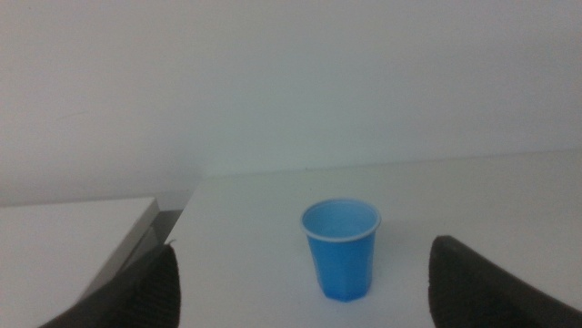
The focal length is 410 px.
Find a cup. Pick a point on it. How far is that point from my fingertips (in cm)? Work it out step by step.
Where the fingertips would meet: at (308, 265), depth: about 11.9 cm
Cup: at (341, 249), depth: about 33.9 cm
Ahead = object depth - fingertip depth = 33.9 - 11.9 = 22.0 cm
Right of the fingertips: about 3.4 cm
Down from the fingertips: about 4.0 cm
Total distance = sqrt(ahead^2 + right^2 + down^2) = sqrt(22.0^2 + 3.4^2 + 4.0^2) = 22.6 cm
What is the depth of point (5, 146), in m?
0.662
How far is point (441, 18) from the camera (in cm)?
54.8
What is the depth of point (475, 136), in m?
0.613
